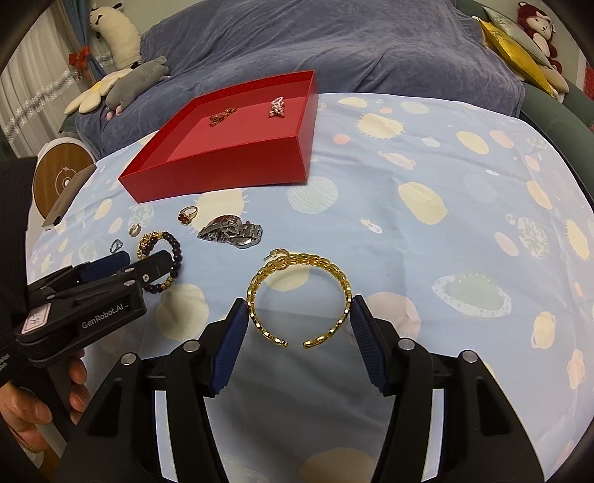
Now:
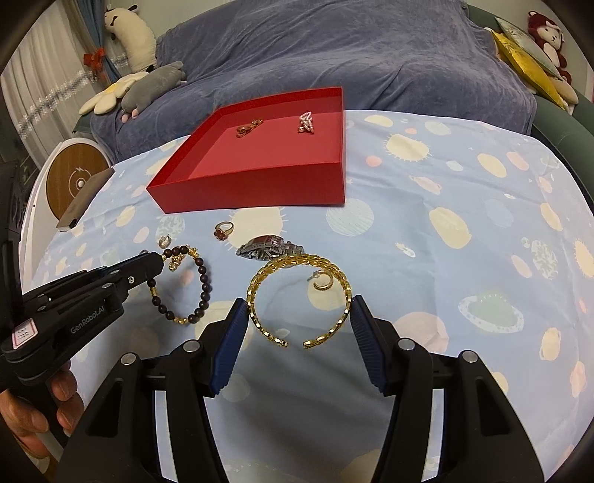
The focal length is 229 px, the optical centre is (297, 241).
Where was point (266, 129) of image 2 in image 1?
[238, 116]
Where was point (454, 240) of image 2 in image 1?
[427, 216]
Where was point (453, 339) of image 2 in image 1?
[427, 323]
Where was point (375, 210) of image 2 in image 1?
[340, 186]
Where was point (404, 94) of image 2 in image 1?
[386, 81]
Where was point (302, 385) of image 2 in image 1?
[256, 371]
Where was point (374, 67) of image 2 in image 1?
[355, 54]
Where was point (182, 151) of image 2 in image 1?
[154, 142]
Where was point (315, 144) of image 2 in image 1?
[284, 127]
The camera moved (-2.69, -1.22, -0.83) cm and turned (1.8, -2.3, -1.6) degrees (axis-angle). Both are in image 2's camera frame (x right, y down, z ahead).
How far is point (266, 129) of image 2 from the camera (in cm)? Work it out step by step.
Match in image 1: (238, 116)
Lens distortion: too large to triangulate
Estimated depth ~ 36.2 cm
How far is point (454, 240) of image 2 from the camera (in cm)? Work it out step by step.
Match in image 1: (427, 216)
Lens distortion: too large to triangulate
Estimated depth ~ 17.5 cm
